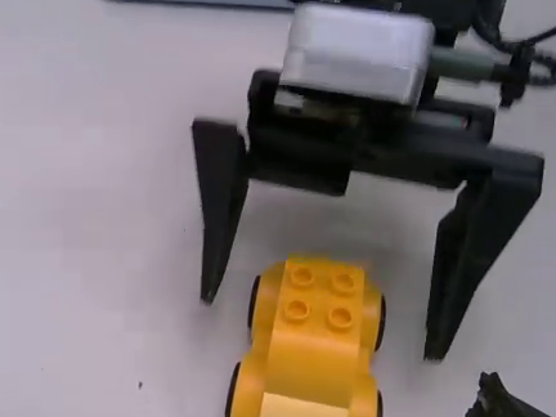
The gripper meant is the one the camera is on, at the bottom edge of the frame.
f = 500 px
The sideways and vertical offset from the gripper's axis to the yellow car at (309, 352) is 1.3 inches right and 1.9 inches down.
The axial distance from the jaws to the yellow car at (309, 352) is 3.1 inches.
